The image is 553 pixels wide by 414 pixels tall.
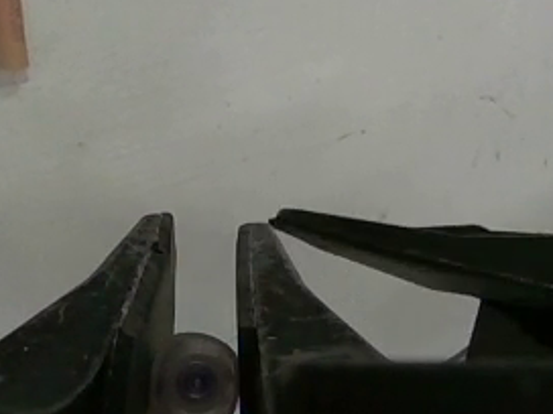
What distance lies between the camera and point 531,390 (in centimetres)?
3.4

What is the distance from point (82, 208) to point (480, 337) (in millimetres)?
156

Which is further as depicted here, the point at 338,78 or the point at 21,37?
the point at 338,78

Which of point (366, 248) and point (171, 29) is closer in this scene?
point (366, 248)

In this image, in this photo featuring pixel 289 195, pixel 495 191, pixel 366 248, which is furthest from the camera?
pixel 495 191

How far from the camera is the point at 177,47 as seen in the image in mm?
321

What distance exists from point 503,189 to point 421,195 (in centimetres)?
7.4

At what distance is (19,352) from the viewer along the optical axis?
8.4 cm

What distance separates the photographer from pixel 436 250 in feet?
0.645

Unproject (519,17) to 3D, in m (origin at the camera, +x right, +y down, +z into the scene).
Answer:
(0.142, -0.111, 0.466)

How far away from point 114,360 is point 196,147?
0.844 ft

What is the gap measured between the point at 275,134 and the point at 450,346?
190mm

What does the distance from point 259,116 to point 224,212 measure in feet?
0.148

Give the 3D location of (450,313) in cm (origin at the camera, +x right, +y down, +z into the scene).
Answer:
(10.0, 6.1, 47.2)

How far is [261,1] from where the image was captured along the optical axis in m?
0.344

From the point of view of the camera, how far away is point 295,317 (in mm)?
97

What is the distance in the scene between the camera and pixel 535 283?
190 millimetres

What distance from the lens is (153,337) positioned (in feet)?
0.358

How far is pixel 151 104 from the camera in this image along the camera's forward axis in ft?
1.045

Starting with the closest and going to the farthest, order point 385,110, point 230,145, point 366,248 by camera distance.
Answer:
1. point 366,248
2. point 230,145
3. point 385,110

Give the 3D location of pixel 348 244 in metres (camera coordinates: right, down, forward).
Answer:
(0.018, 0.009, 0.206)

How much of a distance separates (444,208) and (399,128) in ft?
0.204

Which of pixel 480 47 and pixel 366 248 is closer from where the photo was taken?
pixel 366 248
